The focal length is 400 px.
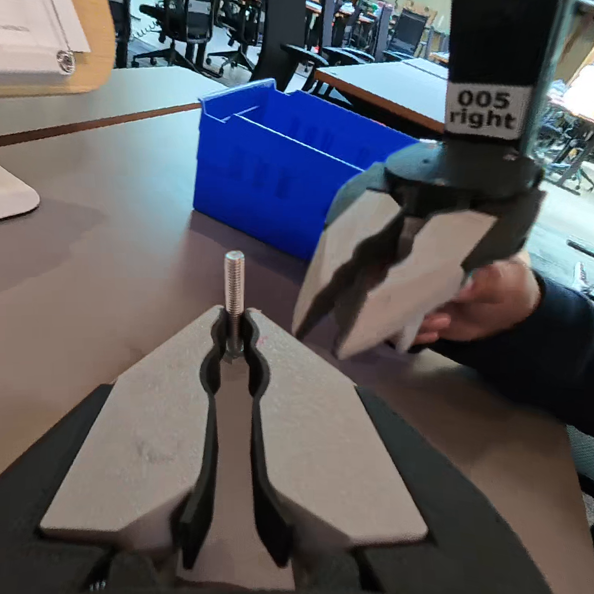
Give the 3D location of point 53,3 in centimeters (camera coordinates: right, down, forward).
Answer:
(-16.2, -18.9, 26.4)

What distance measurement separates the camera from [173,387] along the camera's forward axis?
3.51 inches

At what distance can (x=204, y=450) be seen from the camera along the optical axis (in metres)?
0.073

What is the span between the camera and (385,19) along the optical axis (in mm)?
4038

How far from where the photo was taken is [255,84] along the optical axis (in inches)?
18.96

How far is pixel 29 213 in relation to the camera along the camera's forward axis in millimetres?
315

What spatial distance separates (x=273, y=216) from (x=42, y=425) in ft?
0.923

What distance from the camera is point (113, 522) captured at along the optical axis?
0.187 ft

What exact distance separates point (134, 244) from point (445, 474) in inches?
12.59

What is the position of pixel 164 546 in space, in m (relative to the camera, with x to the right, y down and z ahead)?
(-0.023, 0.044, 0.062)

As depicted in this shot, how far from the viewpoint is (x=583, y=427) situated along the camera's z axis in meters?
0.339

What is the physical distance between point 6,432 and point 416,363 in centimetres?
30.1

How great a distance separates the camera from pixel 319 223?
39.1cm

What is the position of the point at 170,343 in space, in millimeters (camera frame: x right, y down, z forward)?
(-35, 13, 105)

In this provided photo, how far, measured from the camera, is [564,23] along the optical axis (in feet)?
0.651
